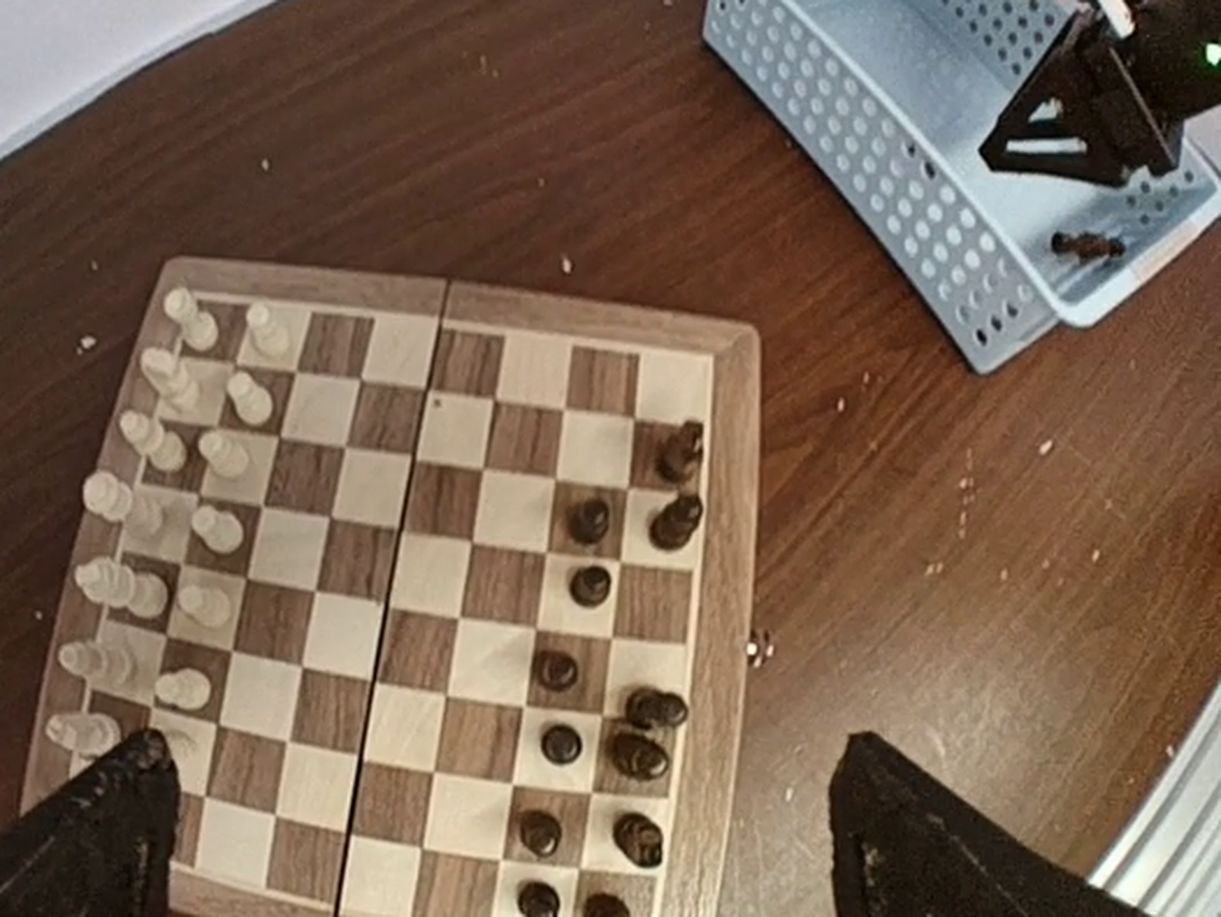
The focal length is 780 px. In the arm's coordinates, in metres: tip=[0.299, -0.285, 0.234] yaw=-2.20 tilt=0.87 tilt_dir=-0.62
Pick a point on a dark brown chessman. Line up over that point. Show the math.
Dark brown chessman: pixel (634, 834)
Where the gripper would land: (510, 753)
Error right in the picture ≈ 0.043 m
Error up in the picture ≈ -0.029 m
Picture right, in the arm's axes = (cos(yaw), sin(yaw)) = (cos(-2.20), sin(-2.20)) = (-0.589, -0.808)
Picture up, in the arm's axes = (-sin(yaw), cos(yaw)) = (0.808, -0.589)
Move = error right × picture right + error up × picture up = 0.043 × (-0.589, -0.808) + (-0.029) × (0.808, -0.589) = (-0.049, -0.018) m
New position = tip + move = (0.299, -0.285) + (-0.049, -0.018) = (0.250, -0.303) m
Distance to move = √((-0.049)² + (-0.018)²) = 0.052 m
Lined up to begin with (within 0.02 m)? 0.052 ≥ 0.02, so no
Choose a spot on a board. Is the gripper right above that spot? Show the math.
Board: pixel (363, 764)
Where the gripper would land: (510, 753)
Error right in the picture ≈ -0.056 m
Error up in the picture ≈ -0.006 m
Picture right, in the arm's axes = (cos(yaw), sin(yaw)) = (cos(-2.20), sin(-2.20)) = (-0.589, -0.808)
Picture up, in the arm's axes = (-sin(yaw), cos(yaw)) = (0.808, -0.589)
Move = error right × picture right + error up × picture up = -0.056 × (-0.589, -0.808) + (-0.006) × (0.808, -0.589) = (0.028, 0.049) m
New position = tip + move = (0.299, -0.285) + (0.028, 0.049) = (0.327, -0.236) m
Distance to move = √(0.028² + 0.049²) = 0.056 m
Lined up (within 0.02 m)? 0.056 ≥ 0.02, so no
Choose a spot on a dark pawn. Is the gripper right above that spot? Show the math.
Dark pawn: pixel (676, 523)
Where the gripper would land: (510, 753)
Error right in the picture ≈ 0.060 m
Error up in the picture ≈ 0.082 m
Picture right, in the arm's axes = (cos(yaw), sin(yaw)) = (cos(-2.20), sin(-2.20)) = (-0.589, -0.808)
Picture up, in the arm's axes = (-sin(yaw), cos(yaw)) = (0.808, -0.589)
Move = error right × picture right + error up × picture up = 0.060 × (-0.589, -0.808) + 0.082 × (0.808, -0.589) = (0.031, -0.097) m
New position = tip + move = (0.299, -0.285) + (0.031, -0.097) = (0.330, -0.382) m
Distance to move = √(0.031² + (-0.097)²) = 0.102 m
Lined up (within 0.02 m)? 0.102 ≥ 0.02, so no
